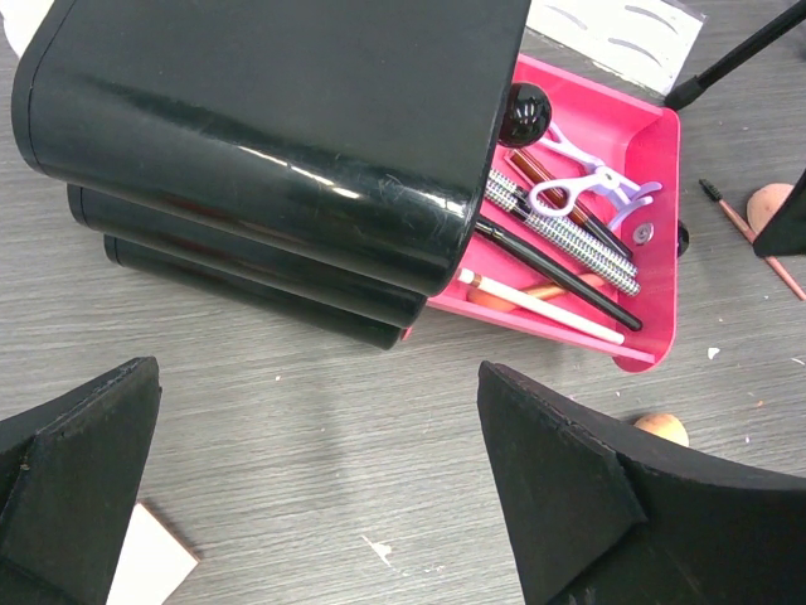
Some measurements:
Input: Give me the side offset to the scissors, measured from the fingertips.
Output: Right 19.9 cm.
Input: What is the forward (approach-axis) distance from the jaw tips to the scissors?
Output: 19.9 cm.
